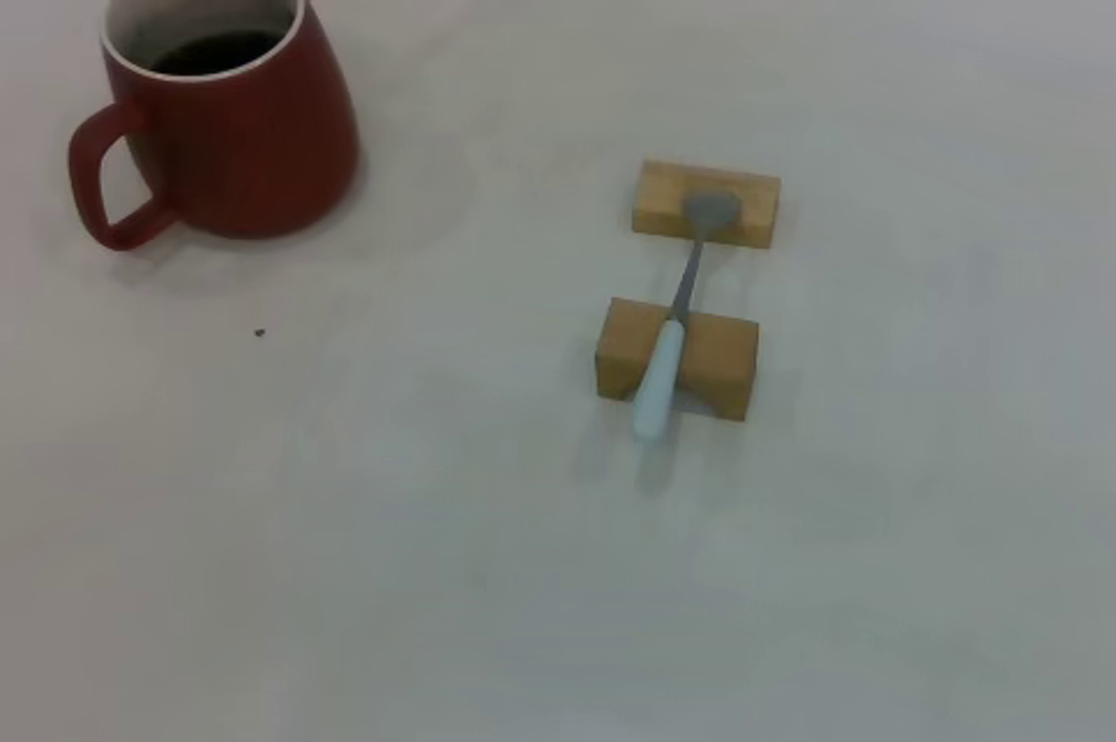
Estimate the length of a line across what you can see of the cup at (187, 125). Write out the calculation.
Real span ≈ 10.7 cm
Edge pixels: (81, 125), (356, 125)
Span in the image = 356 − 81 = 275 px
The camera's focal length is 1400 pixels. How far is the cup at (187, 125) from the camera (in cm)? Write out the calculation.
Depth = focal length × real span / span in the image = 1400 × 10.7 / 275 = 54.5 cm
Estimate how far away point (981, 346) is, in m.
0.584
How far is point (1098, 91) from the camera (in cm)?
65.7
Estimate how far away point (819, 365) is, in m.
0.576
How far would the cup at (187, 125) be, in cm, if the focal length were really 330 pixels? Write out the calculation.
Depth = focal length × real span / span in the image = 330 × 10.7 / 275 = 12.8 cm
